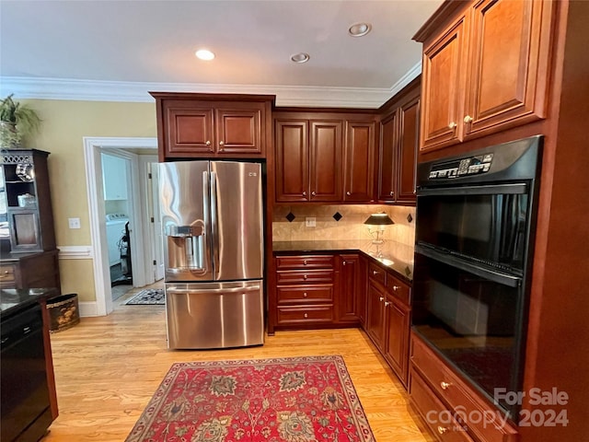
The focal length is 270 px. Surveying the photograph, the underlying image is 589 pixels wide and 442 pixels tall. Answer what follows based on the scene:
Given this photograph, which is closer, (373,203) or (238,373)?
(238,373)

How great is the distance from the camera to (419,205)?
1665mm

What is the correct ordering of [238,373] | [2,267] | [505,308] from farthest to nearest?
[2,267] → [238,373] → [505,308]

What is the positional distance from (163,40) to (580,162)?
2.73 meters

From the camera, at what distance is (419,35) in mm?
1589

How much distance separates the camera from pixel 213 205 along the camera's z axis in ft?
8.21

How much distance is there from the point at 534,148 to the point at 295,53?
2.11 metres

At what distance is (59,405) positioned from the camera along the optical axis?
2.00 metres

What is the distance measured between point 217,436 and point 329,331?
160 cm

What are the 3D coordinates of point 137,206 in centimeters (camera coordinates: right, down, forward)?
(-251, -23, 437)

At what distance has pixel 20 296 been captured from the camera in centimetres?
160

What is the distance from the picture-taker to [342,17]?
1.94 m

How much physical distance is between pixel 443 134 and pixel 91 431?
280cm

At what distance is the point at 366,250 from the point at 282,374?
4.86 feet

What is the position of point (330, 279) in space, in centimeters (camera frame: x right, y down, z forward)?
(40, 64, 298)

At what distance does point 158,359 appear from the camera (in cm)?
256

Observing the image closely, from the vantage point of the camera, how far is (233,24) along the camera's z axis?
2016 mm

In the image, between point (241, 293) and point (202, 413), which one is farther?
point (241, 293)

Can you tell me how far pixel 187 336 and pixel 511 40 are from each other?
306 cm

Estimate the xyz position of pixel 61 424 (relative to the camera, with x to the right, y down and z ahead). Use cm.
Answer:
(-157, 136, 184)

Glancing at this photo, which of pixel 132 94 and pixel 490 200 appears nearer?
pixel 490 200

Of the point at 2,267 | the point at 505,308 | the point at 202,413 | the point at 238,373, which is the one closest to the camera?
the point at 505,308

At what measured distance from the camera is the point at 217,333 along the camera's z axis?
2.68 meters
